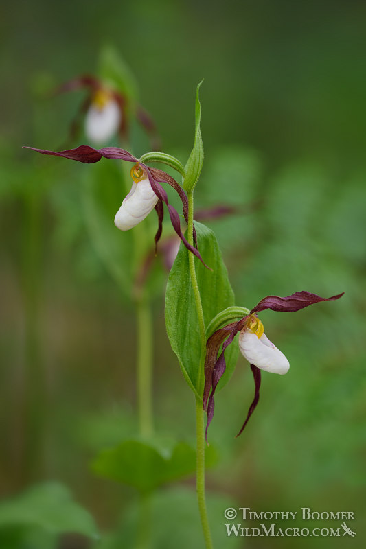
width across the green lance-shaped leaf at (187, 310) (cm):
2.7
true length of the white slipper-shaped pouch at (136, 201) (cm):
2.4
measured depth of the green lance-shaped leaf at (187, 310) (cm):
30.4
the white slipper-shaped pouch at (136, 201) observed depth (cm):
28.4
the green lance-shaped leaf at (187, 310) size along longest axis (cm):
6.9
range the green lance-shaped leaf at (187, 310) to the white slipper-shaped pouch at (136, 201) (cm):
5.1
